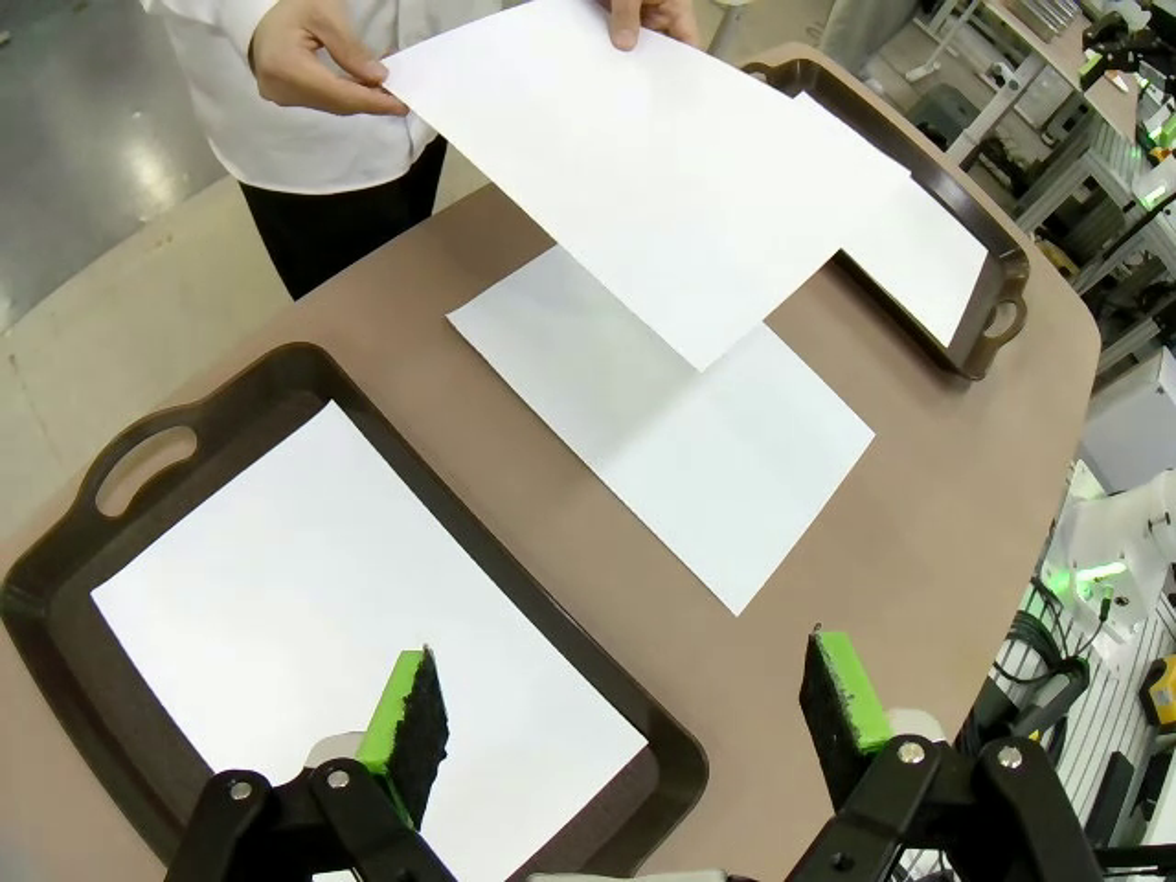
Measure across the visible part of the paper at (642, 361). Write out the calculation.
Actual span: about 29.4 cm
Opposite edges: (539, 258), (808, 527)
Apparent span = sqrt((808 - 539)^2 + (527 - 258)^2) = 380 px
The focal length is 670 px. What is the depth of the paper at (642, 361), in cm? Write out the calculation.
Depth = focal length * actual span / apparent span = 670 * 29.4 / 380 = 51.8 cm
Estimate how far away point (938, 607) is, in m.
0.48
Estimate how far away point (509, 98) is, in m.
0.36
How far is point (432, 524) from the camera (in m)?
0.41
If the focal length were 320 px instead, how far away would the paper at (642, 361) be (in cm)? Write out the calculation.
Depth = focal length * actual span / apparent span = 320 * 29.4 / 380 = 24.8 cm
